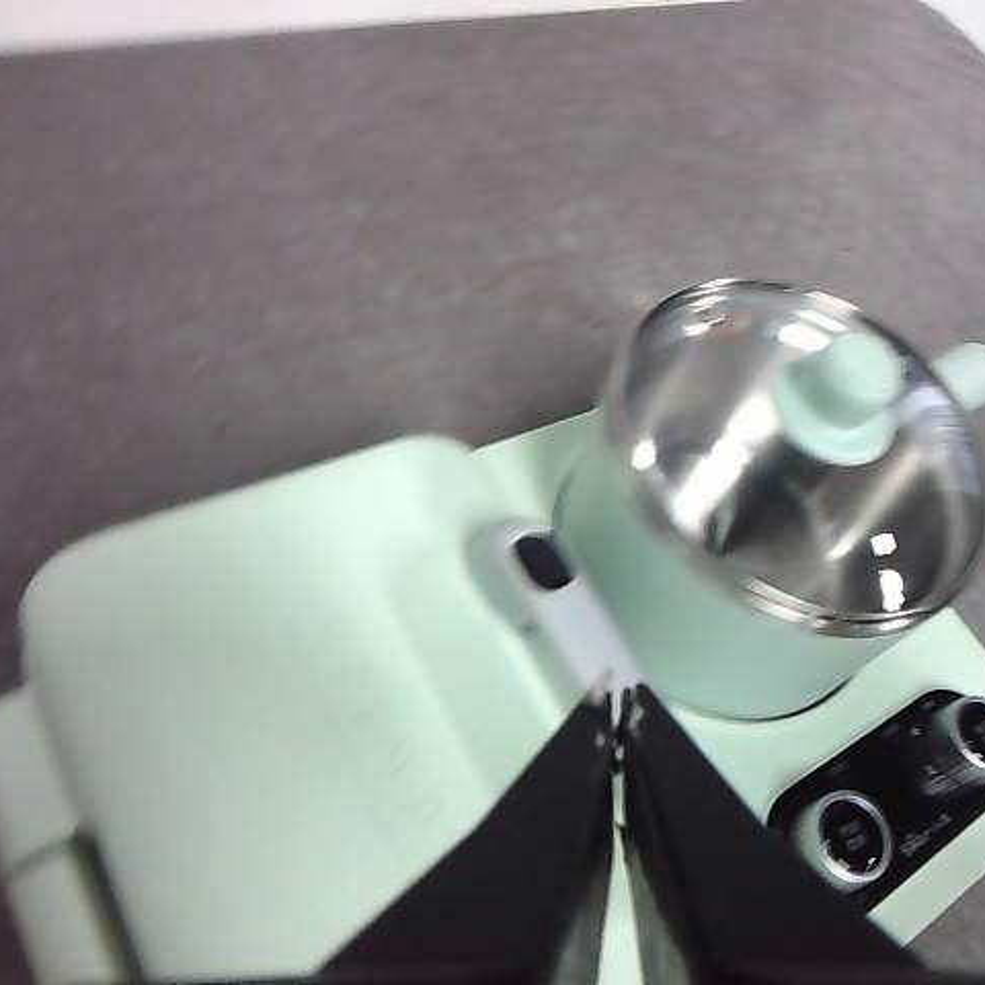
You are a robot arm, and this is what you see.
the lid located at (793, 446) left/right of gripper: right
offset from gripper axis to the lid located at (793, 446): 6 cm to the right, 3 cm down
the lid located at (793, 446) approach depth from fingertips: 21 cm
